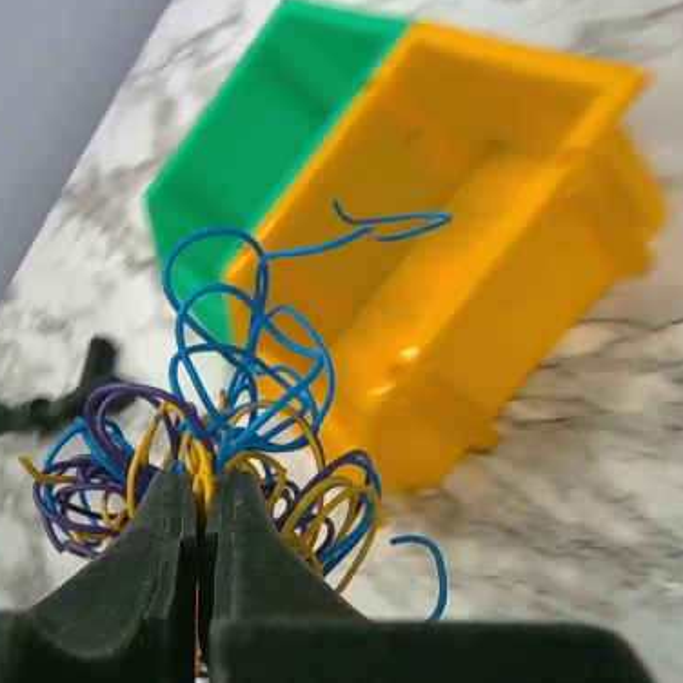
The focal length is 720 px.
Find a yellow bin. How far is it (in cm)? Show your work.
Location: (500, 133)
Endpoints: (326, 139), (570, 324)
Span in pixels = √((570 - 326)² + (324 - 139)²) = 306 px
Actual span ≈ 13.0 cm
Distance from the camera = focal length × actual span / span in pixels = 720 × 13.0 / 306 = 30.6 cm
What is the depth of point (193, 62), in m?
0.642
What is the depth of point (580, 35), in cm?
34.7
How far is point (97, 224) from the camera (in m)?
0.645
